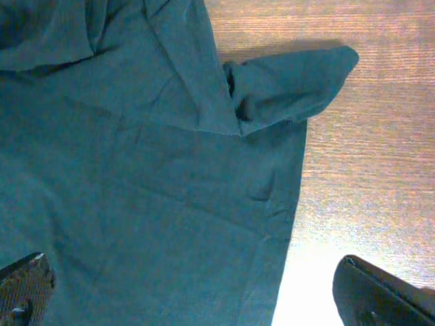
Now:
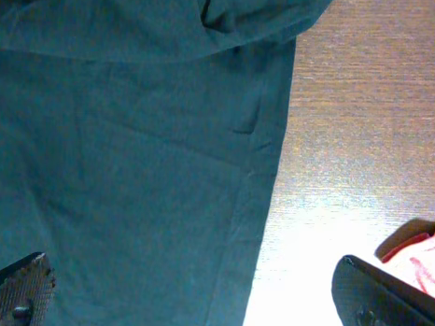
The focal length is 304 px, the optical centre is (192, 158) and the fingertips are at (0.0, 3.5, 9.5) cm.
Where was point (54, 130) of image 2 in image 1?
[81, 190]
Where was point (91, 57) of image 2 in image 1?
[122, 126]
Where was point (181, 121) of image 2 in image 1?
[201, 187]
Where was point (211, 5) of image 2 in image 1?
[234, 93]
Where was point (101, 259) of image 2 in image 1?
[115, 319]
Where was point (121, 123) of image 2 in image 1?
[145, 187]
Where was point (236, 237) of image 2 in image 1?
[251, 300]
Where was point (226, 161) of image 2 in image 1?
[243, 225]
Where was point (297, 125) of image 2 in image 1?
[309, 194]
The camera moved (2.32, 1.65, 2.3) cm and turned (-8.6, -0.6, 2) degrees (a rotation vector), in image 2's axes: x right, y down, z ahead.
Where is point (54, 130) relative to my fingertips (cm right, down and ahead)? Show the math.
Match in image 1: (81, 190)
Lens distortion: small
With the camera's turn undone = (81, 190) rotated by (8.6, 0.6, -2) degrees = (86, 148)
Shift in x = 86 - 54 = 32 px
Pixels from centre = 86 - 192 = -106 px
Depth = (focal length * move right - pixels from centre * move ahead) / shift = (304 * 2.32 - (-106) * 2.3) / 32 = (705.28 - (-243.8)) / 32 = 949.08 / 32 = 29.7 cm
Right of the camera = (x - centre x) * depth / focal length = (54 - 192) * 29.7 / 304 = -13.5 cm
Down from the camera = (y - centre y) * depth / focal length = (130 - 158) * 29.7 / 304 = -2.7 cm
From the fingertips = (right, down, depth) - fingertips = (-13.5, -2.7, 29.7) - (0.0, 3.5, 9.5) = (-13.5, -6.2, 20.2) cm
Between the fingers? no
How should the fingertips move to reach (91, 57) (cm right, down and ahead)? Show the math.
Match in image 1: (122, 126)
Lens distortion: small
With the camera's turn undone = (122, 126) rotated by (8.6, 0.6, -2) degrees = (122, 81)
Shift in x = 122 - 91 = 31 px
Pixels from centre = 122 - 192 = -70 px
Depth = (focal length * move right - pixels from centre * move ahead) / shift = (304 * 2.32 - (-70) * 2.3) / 31 = (705.28 - (-161)) / 31 = 866.28 / 31 = 27.9 cm
Right of the camera ≈ -9.4 cm
Down from the camera ≈ -9.4 cm
From the fingertips = (right, down, depth) - fingertips = (-9.4, -9.4, 27.9) - (0.0, 3.5, 9.5) = (-9.4, -12.9, 18.4) cm
Between the fingers? no
